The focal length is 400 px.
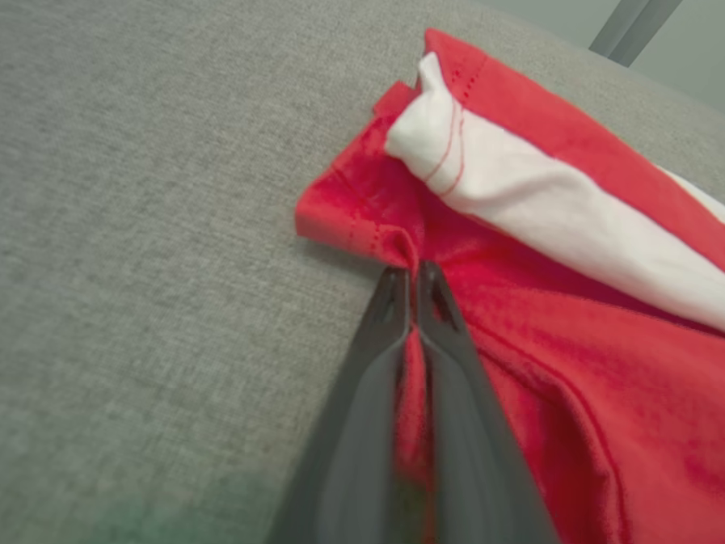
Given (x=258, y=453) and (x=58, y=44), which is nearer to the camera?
(x=258, y=453)

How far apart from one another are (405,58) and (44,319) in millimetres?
132

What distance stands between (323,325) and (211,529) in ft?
0.13

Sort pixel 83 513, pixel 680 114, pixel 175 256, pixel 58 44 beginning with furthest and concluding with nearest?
pixel 680 114
pixel 58 44
pixel 175 256
pixel 83 513

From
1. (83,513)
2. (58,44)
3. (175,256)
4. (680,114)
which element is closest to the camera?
(83,513)

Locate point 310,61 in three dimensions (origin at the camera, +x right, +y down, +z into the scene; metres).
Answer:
(-0.017, -0.069, 0.129)

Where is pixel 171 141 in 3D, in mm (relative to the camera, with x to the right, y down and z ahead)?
(-47, -32, 101)

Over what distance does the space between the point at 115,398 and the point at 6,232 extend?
42mm

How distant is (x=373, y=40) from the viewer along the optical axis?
0.470ft

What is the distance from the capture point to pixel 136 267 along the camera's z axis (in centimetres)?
8.5

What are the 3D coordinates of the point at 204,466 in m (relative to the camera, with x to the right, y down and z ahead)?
(-0.027, 0.033, 0.071)

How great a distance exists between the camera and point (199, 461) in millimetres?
71

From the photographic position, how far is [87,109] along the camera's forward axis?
10.1 cm

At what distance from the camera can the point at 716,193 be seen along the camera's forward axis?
5.67 inches

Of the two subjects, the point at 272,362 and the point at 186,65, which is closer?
the point at 272,362

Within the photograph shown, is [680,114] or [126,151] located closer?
[126,151]

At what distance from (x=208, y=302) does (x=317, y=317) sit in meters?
0.02

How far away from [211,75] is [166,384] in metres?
0.09

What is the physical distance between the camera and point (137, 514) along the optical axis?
6.7 centimetres

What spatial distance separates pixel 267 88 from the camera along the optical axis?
118 mm

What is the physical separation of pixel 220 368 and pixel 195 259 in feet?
0.08

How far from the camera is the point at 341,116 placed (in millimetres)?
118

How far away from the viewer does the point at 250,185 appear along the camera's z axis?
9.9 cm
